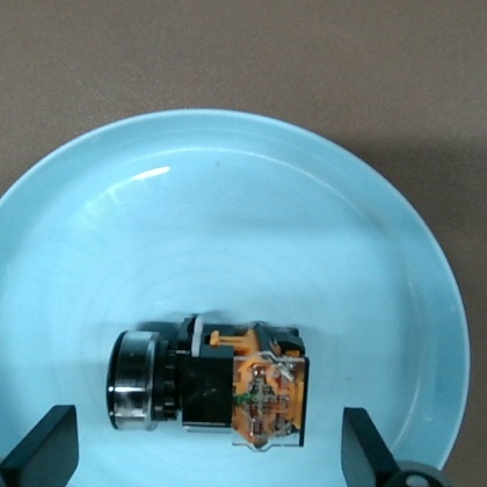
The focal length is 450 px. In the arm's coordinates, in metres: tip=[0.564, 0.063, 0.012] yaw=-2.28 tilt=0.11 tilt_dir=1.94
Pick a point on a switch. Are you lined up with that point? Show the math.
Switch: pixel (211, 389)
Where the gripper would land: (209, 432)
Offset right in the image ≈ 0.003 m
Offset up in the image ≈ 0.022 m
Image right, in the arm's axes = (cos(yaw), sin(yaw)) = (cos(-2.28), sin(-2.28)) = (-0.651, -0.759)
Image up, in the arm's axes = (-sin(yaw), cos(yaw)) = (0.759, -0.651)
Move = offset right · image right + offset up · image up = 0.003 · (-0.651, -0.759) + 0.022 · (0.759, -0.651) = (0.015, -0.017) m
Target = tip + move = (0.564, 0.063) + (0.015, -0.017) = (0.579, 0.046) m
Distance to move = √(0.015² + (-0.017)²) = 0.023 m
Lined up (within 0.02 m)? 0.023 ≥ 0.02, so no
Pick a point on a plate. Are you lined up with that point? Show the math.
Plate: pixel (211, 201)
Where the gripper would land: (209, 432)
Offset right in the image ≈ 0.002 m
Offset up in the image ≈ 0.084 m
Image right, in the arm's axes = (cos(yaw), sin(yaw)) = (cos(-2.28), sin(-2.28)) = (-0.651, -0.759)
Image up, in the arm's axes = (-sin(yaw), cos(yaw)) = (0.759, -0.651)
Move = offset right · image right + offset up · image up = 0.002 · (-0.651, -0.759) + 0.084 · (0.759, -0.651) = (0.062, -0.056) m
Target = tip + move = (0.564, 0.063) + (0.062, -0.056) = (0.626, 0.007) m
Distance to move = √(0.062² + (-0.056)²) = 0.084 m
Lined up (within 0.02 m)? 0.084 ≥ 0.02, so no
